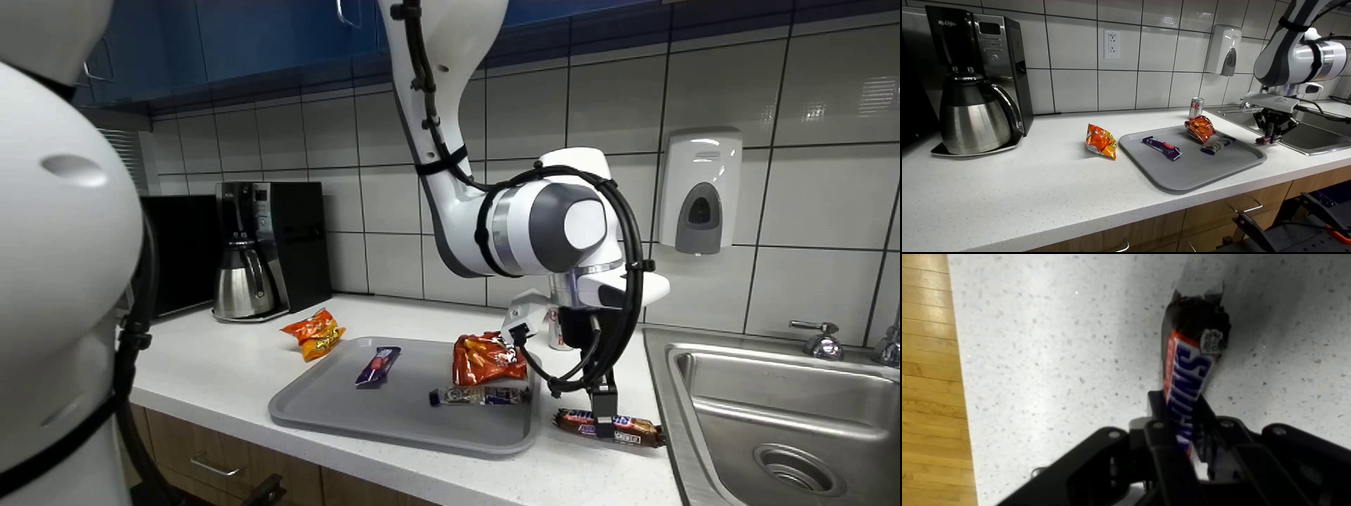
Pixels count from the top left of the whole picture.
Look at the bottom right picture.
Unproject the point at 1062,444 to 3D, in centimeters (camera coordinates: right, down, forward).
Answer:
(-4.5, 4.5, 21.6)

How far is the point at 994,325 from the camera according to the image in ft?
0.566

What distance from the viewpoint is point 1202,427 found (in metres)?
0.142

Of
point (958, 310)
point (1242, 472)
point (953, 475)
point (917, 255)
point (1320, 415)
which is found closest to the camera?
point (1242, 472)

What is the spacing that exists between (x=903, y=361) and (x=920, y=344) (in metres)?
0.112

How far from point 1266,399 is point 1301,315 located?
2.15 inches

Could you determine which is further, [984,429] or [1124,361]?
[984,429]

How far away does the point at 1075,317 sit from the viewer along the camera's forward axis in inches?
6.70

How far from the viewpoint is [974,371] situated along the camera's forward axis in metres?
0.187

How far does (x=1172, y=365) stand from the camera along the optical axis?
5.55 inches

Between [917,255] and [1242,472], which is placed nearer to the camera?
[1242,472]

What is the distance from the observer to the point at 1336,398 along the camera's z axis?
19.7cm

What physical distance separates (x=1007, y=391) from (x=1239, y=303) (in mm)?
146

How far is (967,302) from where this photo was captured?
16.6 centimetres

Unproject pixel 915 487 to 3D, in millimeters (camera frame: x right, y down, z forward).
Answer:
(-1056, 539, 1532)

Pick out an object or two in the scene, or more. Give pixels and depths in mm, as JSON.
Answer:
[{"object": "bar", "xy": [1188, 361], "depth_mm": 136}]

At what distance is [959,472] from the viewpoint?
147.7 centimetres

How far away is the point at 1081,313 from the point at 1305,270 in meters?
0.117
